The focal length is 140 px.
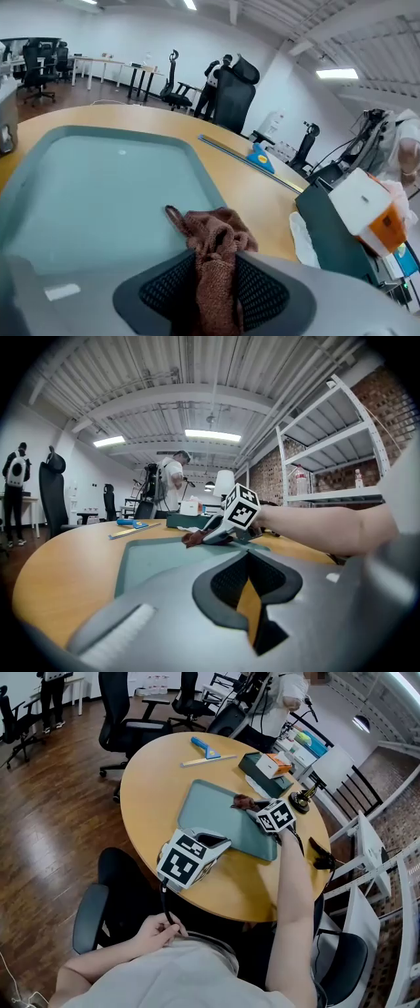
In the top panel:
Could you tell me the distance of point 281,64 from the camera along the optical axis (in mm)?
2966

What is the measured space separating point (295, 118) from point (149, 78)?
13.402 feet

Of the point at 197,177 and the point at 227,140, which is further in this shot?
the point at 227,140

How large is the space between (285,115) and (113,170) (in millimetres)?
4401

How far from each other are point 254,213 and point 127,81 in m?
4.90

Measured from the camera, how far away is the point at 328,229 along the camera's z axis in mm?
168

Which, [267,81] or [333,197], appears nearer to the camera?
[333,197]

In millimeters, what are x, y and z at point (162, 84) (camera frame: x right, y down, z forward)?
(-1302, -2296, 3472)

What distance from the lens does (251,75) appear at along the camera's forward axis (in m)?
1.07

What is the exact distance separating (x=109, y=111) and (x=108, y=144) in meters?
0.16

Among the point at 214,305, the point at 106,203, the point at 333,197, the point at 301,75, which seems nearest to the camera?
the point at 214,305

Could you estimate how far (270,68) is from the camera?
306.4cm

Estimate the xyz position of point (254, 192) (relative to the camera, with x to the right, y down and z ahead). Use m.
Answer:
(0.085, 0.046, 0.252)

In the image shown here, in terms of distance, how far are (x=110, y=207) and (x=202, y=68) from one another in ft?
13.44

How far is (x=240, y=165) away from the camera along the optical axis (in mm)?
328

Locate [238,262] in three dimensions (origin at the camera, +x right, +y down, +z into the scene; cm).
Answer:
(2.0, 6.7, 8.3)

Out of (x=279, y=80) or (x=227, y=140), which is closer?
(x=227, y=140)

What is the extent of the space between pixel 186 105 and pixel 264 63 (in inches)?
98.86

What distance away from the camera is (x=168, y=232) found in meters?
0.12

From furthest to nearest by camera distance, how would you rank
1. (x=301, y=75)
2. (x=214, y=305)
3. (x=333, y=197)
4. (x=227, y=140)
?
(x=301, y=75), (x=227, y=140), (x=333, y=197), (x=214, y=305)

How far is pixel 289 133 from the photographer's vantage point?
3.79 metres

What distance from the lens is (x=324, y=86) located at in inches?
117.92

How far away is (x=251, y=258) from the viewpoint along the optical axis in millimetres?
78
